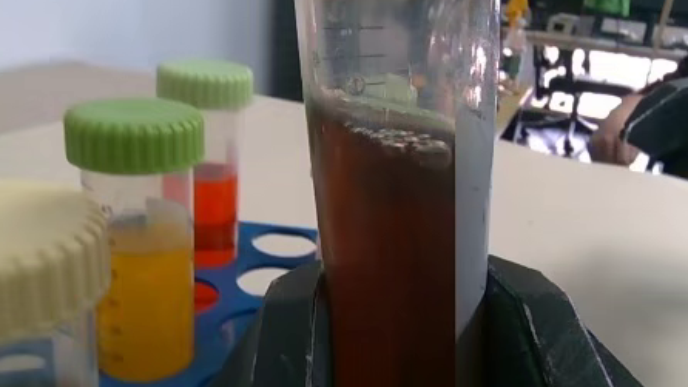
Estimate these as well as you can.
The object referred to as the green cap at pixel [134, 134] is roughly 3 cm long.
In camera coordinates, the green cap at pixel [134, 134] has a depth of 14 cm.
